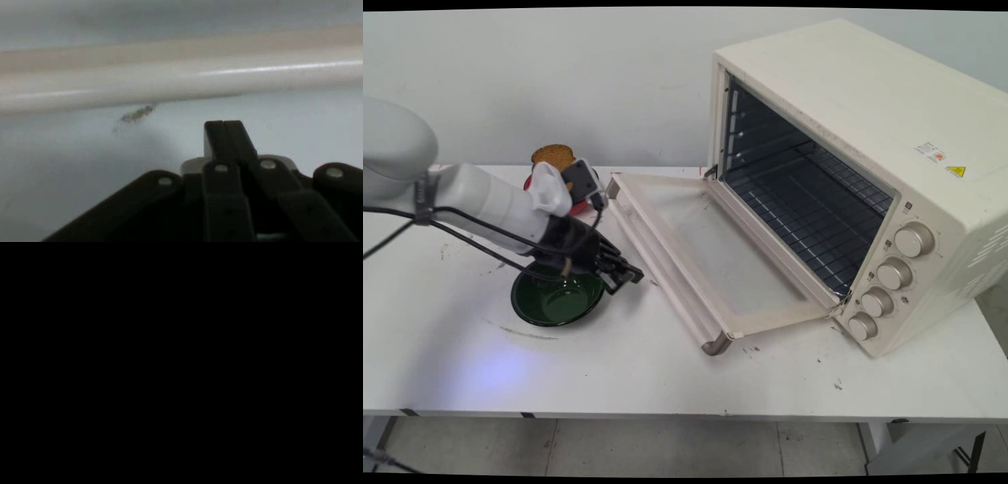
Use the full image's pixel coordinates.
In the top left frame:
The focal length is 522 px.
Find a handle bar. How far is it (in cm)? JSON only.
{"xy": [141, 85], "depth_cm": 14.1}
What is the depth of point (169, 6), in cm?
28.8
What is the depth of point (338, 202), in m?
0.140
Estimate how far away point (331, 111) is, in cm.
26.8
